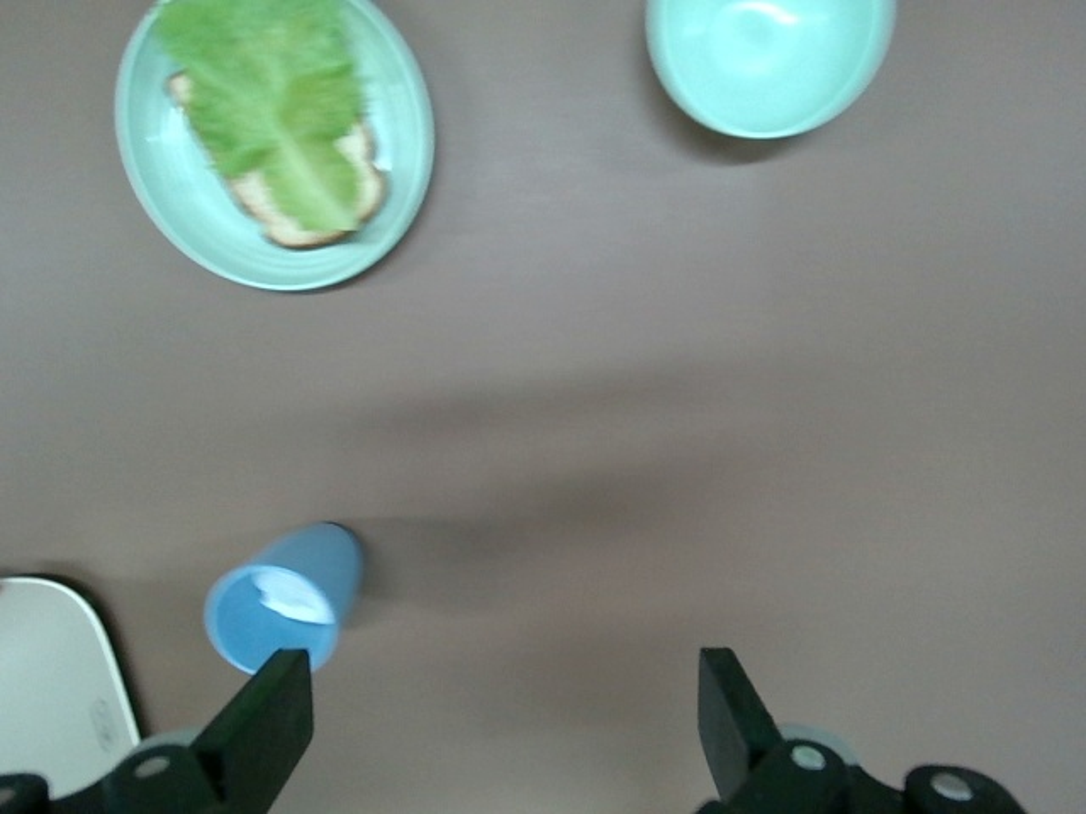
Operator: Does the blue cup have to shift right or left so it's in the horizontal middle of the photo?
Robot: Right.
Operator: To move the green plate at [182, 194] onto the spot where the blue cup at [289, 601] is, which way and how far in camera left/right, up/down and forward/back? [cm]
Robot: Right: 6.4 centimeters, down: 28.3 centimeters, forward: 2.4 centimeters.
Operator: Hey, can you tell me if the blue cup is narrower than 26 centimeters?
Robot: Yes.
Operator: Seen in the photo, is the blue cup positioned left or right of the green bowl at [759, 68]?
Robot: Left.
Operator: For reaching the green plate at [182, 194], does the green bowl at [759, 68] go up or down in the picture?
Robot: Down.
